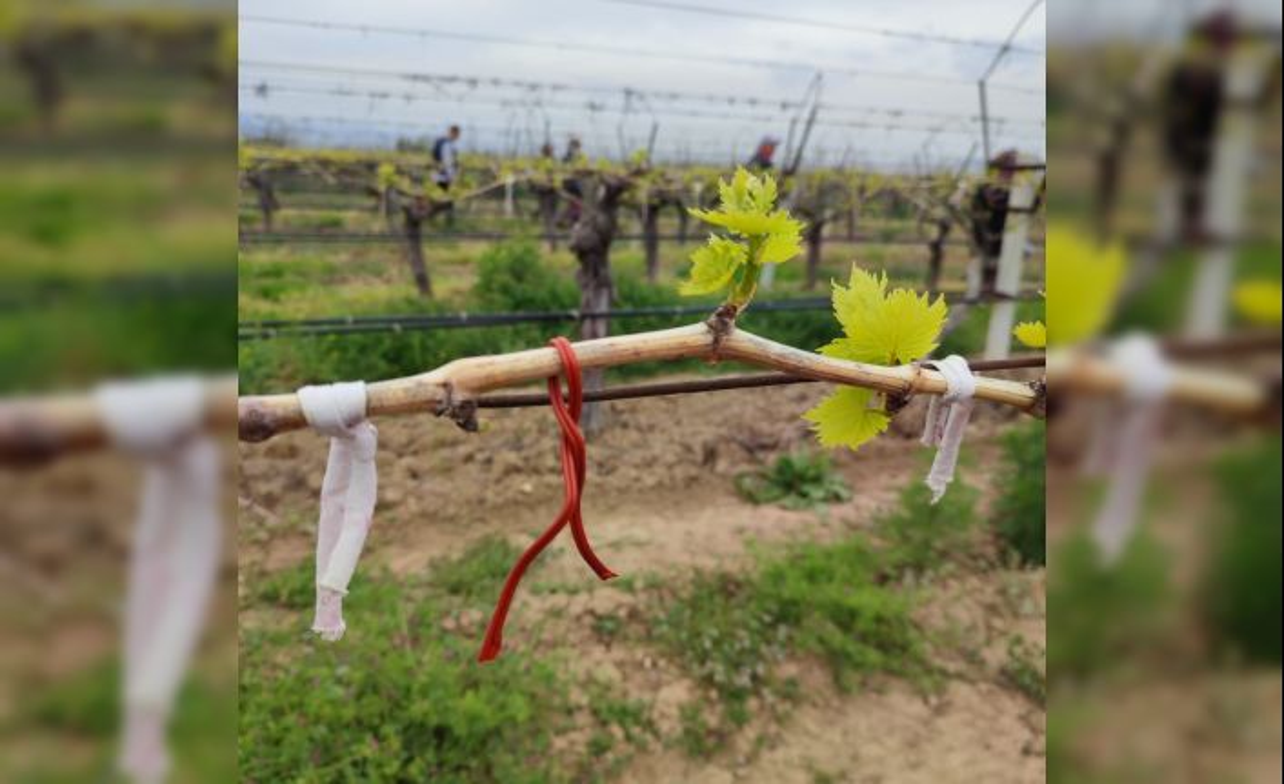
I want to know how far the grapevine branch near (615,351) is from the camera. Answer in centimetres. 46.7 centimetres.
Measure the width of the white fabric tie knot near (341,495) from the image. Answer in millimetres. 19 millimetres.
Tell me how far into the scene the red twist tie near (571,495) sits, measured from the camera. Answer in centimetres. 45.0 centimetres.
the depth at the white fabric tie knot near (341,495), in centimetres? 46.7 centimetres.
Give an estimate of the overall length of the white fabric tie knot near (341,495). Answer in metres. 0.092 metres.
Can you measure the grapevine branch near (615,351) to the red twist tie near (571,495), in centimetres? 5.6 centimetres.
